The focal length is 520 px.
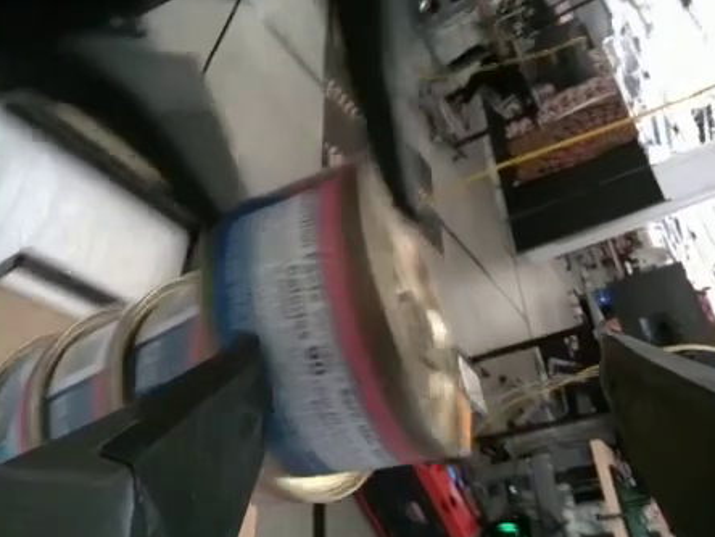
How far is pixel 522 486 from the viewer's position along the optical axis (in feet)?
8.778

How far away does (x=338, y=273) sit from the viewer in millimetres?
111

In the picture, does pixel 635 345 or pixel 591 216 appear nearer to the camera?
pixel 635 345

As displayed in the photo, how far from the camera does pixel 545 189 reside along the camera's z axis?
534.6 cm

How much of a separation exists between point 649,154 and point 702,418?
5333mm

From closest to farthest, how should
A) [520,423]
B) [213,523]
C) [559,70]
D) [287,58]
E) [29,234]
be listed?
[213,523] → [29,234] → [287,58] → [520,423] → [559,70]

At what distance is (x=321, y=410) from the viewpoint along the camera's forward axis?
0.376ft

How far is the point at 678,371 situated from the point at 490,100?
17.426 ft

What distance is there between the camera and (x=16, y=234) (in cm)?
43.7

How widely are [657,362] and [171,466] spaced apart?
7.9 cm

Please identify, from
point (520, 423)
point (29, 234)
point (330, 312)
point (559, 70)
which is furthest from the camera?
point (559, 70)

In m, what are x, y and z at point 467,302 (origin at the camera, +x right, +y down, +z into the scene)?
(0.873, 0.265, 4.052)

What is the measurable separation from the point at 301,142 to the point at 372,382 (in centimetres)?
271.7

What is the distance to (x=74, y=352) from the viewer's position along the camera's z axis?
0.615 ft

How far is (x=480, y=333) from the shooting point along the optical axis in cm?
407.8

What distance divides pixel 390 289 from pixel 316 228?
22mm

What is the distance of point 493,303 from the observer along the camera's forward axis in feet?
15.213

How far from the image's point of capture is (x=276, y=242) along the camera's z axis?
122mm

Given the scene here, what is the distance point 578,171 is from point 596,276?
111.3 cm

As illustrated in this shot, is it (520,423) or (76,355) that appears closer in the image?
(76,355)

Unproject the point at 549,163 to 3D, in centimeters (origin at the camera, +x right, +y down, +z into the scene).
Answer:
(201.1, -109.2, 528.8)

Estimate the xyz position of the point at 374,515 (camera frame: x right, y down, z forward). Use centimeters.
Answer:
(7.3, 101.3, 214.3)

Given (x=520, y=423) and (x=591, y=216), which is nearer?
(x=520, y=423)
